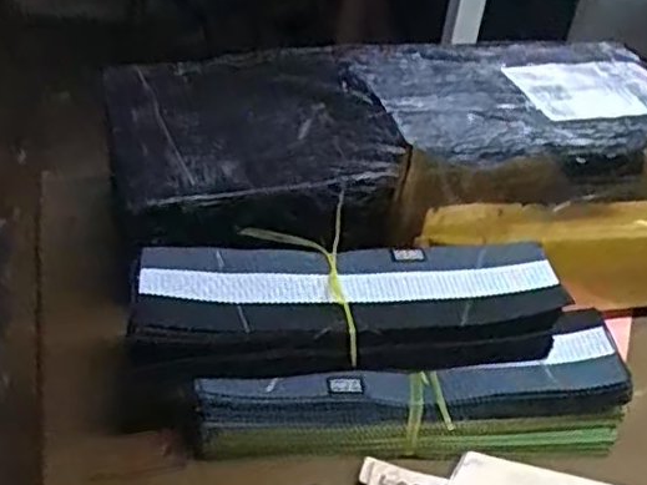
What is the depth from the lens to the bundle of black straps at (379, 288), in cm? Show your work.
Edge pixels: (129, 311), (569, 302)
Physical size across the view ≈ 28.6 cm
Size in the image = √((569 - 129)² + (311 - 302)²) = 440 px
Focal length ≈ 790 px
Depth = focal length · physical size / size in the image = 790 · 28.6 / 440 = 51.4 cm
